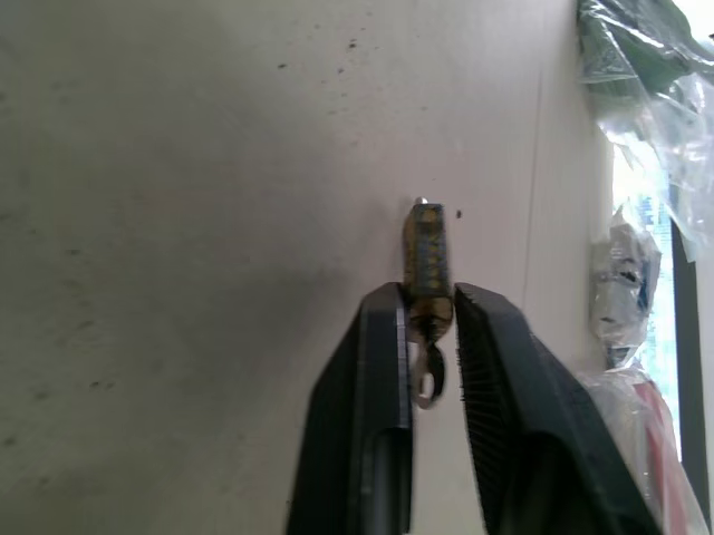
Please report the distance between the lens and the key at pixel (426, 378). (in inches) Its depth is about 4.0 in.
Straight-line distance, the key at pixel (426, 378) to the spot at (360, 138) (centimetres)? It's about 7.3 cm.
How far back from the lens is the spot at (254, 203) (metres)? About 0.098 m from the camera.
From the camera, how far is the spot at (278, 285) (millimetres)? It's 101 mm away.
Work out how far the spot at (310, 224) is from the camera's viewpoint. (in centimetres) 11.2 cm.
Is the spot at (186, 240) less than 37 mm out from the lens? No
